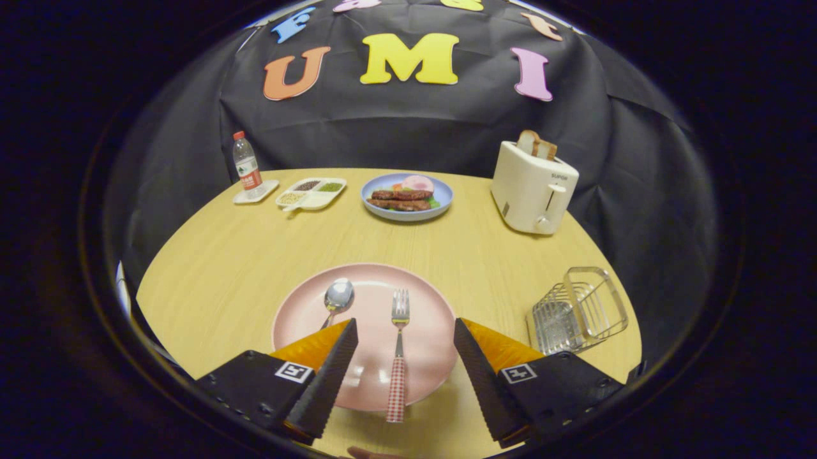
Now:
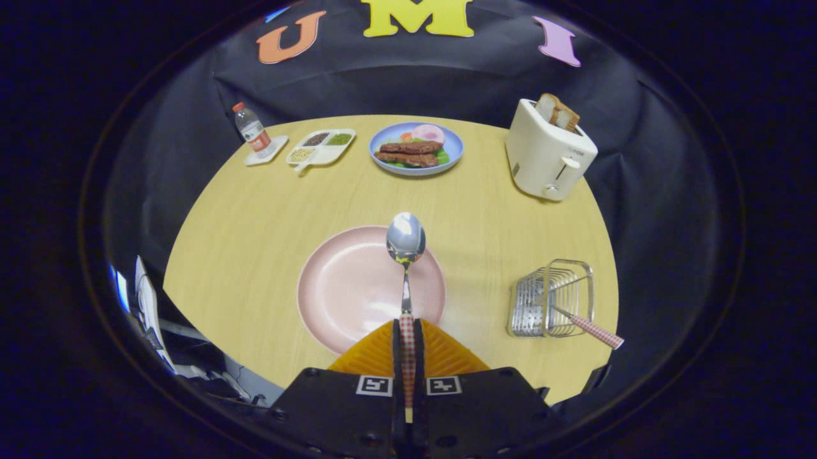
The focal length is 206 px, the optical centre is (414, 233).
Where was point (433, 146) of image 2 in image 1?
[424, 193]
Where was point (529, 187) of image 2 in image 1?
[520, 224]
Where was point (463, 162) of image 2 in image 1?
[454, 208]
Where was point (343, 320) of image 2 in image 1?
hidden
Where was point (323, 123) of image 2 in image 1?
[314, 173]
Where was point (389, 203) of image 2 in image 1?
[382, 246]
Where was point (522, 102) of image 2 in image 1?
[503, 144]
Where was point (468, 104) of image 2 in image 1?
[452, 158]
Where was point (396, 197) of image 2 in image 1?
[388, 240]
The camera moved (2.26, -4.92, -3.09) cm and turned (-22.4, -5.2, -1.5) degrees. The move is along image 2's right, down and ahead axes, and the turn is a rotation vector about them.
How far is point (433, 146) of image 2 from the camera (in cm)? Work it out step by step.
Match in image 1: (424, 193)
Lens distortion: too large to triangulate
Estimated depth: about 38.7 cm
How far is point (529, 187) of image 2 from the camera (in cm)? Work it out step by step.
Match in image 1: (520, 224)
Lens distortion: too large to triangulate
Estimated depth: about 35.1 cm
